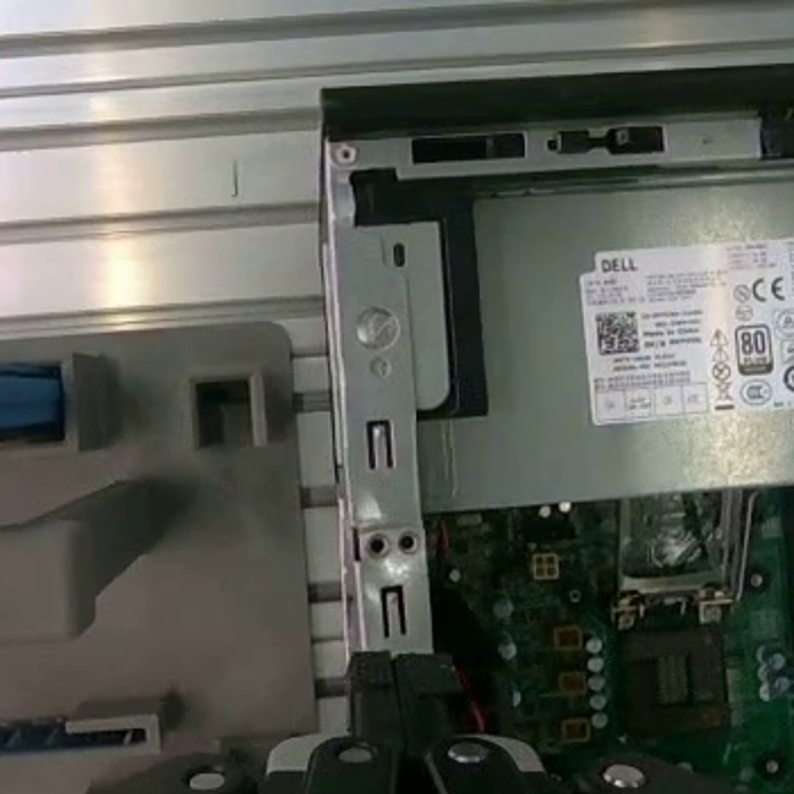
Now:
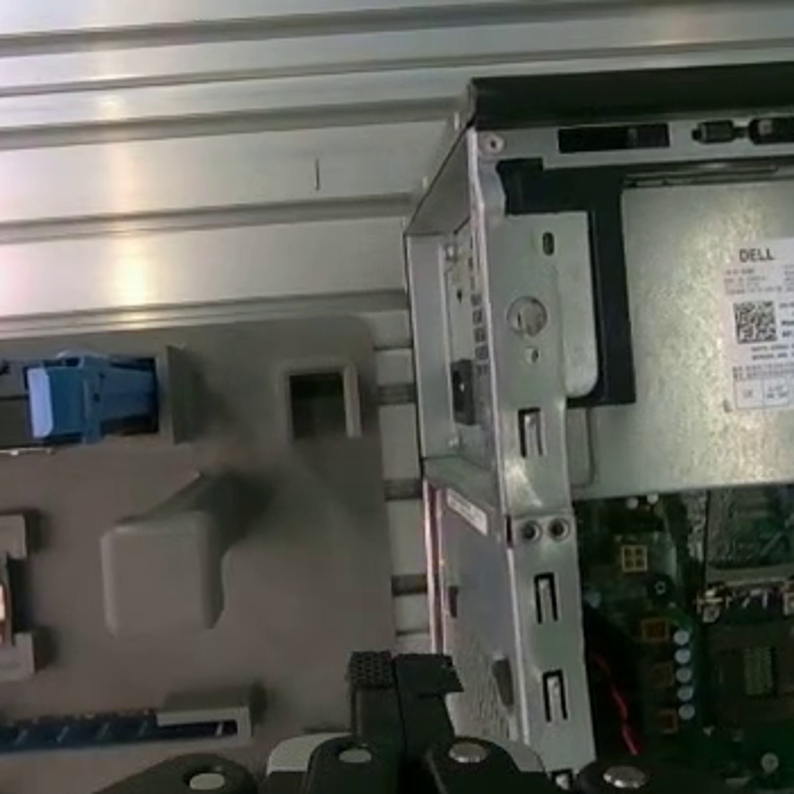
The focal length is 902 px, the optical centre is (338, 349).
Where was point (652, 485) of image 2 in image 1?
[514, 496]
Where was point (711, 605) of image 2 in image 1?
[626, 613]
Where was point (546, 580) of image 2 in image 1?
[394, 593]
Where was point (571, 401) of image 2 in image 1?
[422, 413]
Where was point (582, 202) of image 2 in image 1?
[434, 213]
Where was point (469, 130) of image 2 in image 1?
[325, 140]
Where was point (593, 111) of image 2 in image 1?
[445, 121]
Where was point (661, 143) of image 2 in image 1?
[516, 153]
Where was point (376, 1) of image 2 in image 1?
[295, 7]
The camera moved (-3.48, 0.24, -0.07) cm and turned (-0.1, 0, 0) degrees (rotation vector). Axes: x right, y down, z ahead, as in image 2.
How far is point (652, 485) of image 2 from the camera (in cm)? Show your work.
In image 1: (514, 496)
Lens distortion: small
Without the rotation = (514, 496) rotated by (0.1, 0, 0) degrees = (514, 494)
Parallax in x = 514 - 652 = -138 px
Pixels from centre = 514 - 338 = 176 px
Depth = (focal length * move right - pixels from centre * move ahead) / parallax = (902 * (-3.48) - 176 * (-0.07)) / (-138) = (-3138.96 - (-12.32)) / (-138) = -3126.64 / (-138) = 22.7 cm
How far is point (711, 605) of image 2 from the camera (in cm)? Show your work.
In image 1: (626, 613)
Lens distortion: small
Without the rotation = (626, 613) rotated by (0.1, 0, 0) degrees = (626, 611)
Parallax in x = 626 - 711 = -85 px
Pixels from centre = 626 - 338 = 288 px
Depth = (focal length * move right - pixels from centre * move ahead) / parallax = (902 * (-3.48) - 288 * (-0.07)) / (-85) = (-3138.96 - (-20.16)) / (-85) = -3118.8 / (-85) = 36.7 cm
